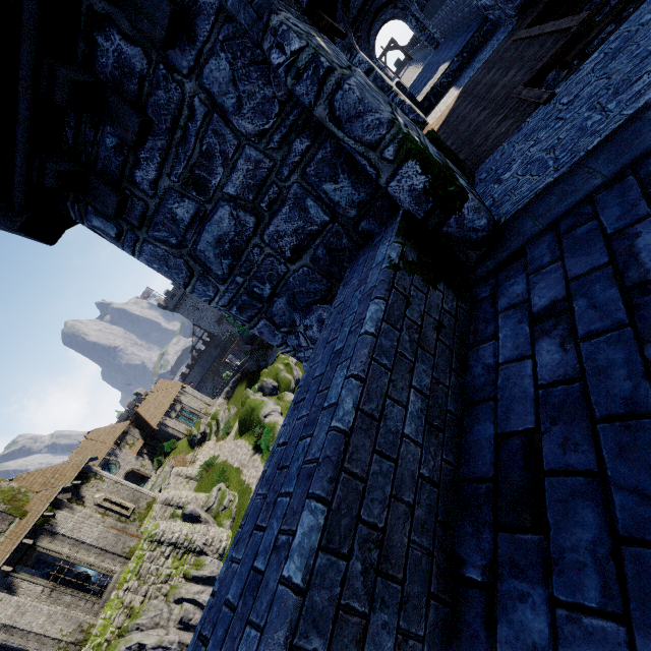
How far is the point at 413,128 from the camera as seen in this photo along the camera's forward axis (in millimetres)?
4070

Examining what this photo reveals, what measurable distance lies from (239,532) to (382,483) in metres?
1.09

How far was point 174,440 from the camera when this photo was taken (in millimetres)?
41750

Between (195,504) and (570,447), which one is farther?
(195,504)

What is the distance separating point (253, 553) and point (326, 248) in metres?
3.15

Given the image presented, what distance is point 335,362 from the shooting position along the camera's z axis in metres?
2.56

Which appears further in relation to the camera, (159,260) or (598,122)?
(159,260)

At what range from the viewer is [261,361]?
48969mm

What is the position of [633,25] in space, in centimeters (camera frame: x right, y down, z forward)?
(343, -334, 363)

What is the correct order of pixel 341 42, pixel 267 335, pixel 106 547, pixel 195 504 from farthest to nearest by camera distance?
pixel 195 504 → pixel 106 547 → pixel 341 42 → pixel 267 335

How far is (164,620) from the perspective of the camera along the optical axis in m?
17.7

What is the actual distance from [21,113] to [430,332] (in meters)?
4.44

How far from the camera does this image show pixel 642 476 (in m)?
1.49

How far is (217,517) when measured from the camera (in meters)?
24.2

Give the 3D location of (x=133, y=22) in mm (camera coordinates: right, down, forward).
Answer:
(-1745, -2755, 2963)

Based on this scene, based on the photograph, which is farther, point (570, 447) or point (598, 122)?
point (598, 122)

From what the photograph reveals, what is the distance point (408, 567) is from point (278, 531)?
0.75 m

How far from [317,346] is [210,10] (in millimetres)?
3103

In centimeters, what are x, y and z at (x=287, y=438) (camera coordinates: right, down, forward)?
(-29, 86, 248)

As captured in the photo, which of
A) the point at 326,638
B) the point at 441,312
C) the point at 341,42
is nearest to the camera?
the point at 326,638

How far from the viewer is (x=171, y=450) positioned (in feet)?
137

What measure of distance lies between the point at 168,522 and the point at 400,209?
84.1ft

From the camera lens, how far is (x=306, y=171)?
351 centimetres
